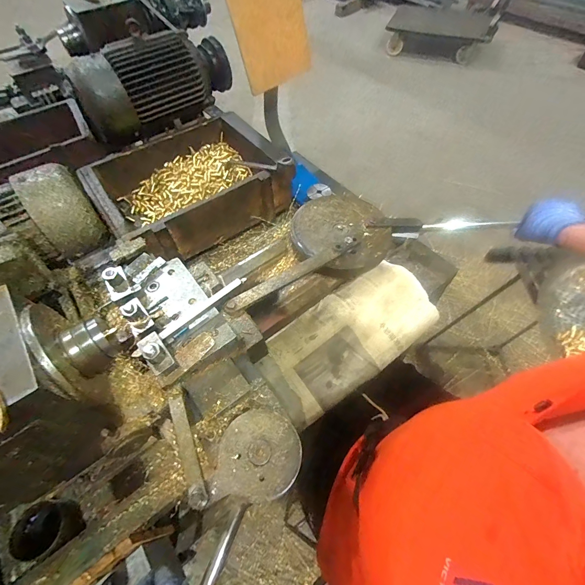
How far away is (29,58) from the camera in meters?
0.894

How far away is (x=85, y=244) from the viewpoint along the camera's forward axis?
610mm

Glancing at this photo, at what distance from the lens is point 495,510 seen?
0.186 m

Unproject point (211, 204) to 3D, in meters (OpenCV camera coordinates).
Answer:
(-0.178, -0.193, 0.697)

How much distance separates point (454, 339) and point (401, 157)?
130.1 centimetres

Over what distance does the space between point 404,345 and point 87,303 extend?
0.633 m

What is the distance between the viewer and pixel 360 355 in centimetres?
60.5

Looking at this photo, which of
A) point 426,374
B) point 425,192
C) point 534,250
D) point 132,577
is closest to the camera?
point 132,577

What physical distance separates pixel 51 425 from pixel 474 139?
257.8 cm

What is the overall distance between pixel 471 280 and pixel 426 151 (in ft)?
3.266

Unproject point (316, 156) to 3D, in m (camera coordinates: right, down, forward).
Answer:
(0.165, -0.944, 2.195)

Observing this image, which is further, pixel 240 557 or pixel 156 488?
pixel 240 557

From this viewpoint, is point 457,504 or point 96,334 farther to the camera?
point 96,334

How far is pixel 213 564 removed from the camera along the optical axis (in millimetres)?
351

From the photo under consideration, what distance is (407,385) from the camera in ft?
1.968

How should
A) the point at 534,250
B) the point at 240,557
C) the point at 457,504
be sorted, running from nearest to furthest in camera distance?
the point at 457,504 → the point at 534,250 → the point at 240,557

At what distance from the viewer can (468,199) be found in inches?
78.27

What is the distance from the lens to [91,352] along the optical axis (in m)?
0.383

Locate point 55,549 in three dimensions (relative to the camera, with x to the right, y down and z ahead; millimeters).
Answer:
(-370, 401, 492)

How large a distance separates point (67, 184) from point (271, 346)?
465 millimetres

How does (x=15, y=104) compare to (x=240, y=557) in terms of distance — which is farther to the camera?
(x=240, y=557)

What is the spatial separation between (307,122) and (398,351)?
2.243 metres

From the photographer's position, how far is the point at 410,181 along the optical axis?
6.709ft
